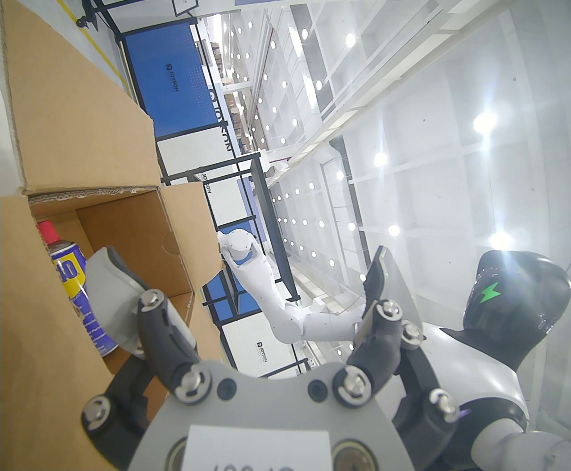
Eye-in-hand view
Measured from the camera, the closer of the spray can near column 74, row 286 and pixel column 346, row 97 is the spray can near column 74, row 286.
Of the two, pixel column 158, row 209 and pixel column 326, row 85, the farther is pixel column 326, row 85.
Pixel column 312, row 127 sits 6.29 m from the camera.
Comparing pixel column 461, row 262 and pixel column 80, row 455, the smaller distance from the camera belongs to pixel column 80, row 455.
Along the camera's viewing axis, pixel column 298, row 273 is 8.59 m out.
